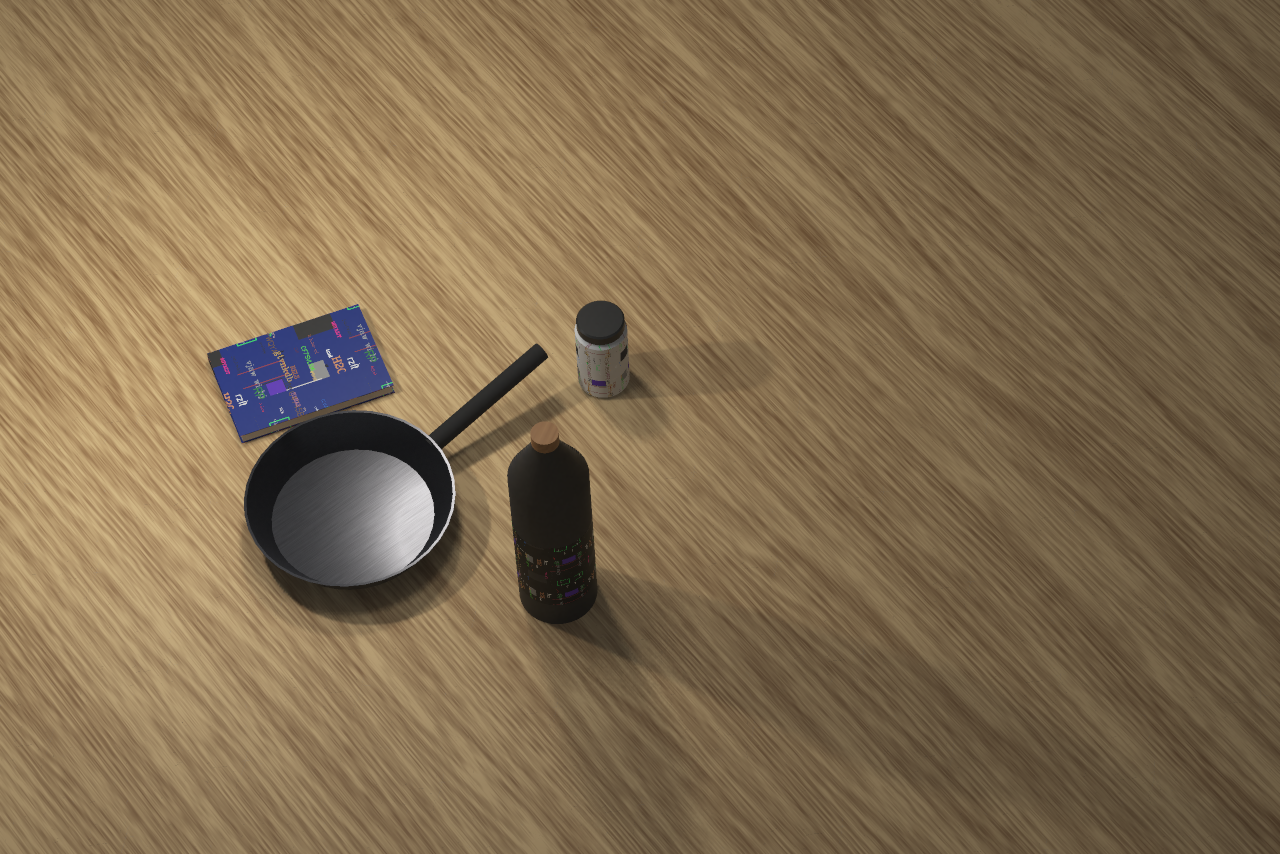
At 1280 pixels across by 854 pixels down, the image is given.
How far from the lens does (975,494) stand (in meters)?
4.024

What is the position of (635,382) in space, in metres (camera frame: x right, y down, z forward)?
(-0.005, -0.052, 4.128)

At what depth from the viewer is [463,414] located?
4.043 meters

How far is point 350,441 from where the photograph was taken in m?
4.075

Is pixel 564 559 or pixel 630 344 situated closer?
pixel 564 559

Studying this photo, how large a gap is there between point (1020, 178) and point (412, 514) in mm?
866

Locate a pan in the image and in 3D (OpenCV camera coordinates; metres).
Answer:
(361, 490), at (-0.319, 0.073, 4.046)

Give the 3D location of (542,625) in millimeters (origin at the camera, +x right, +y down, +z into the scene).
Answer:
(-109, 222, 3940)

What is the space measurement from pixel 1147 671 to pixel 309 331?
106.0cm

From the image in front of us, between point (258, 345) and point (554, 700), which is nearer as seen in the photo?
point (554, 700)

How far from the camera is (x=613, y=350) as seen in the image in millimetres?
4039

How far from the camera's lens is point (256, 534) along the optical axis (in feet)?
13.040

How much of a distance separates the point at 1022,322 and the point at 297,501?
87.7 cm

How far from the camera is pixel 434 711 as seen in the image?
152.79 inches

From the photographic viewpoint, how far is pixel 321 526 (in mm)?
4020

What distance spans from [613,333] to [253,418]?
1.429 feet

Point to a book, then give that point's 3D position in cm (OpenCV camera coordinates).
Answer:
(300, 373), at (-39.7, -6.3, 413.0)

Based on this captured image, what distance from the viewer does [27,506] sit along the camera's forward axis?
13.293ft
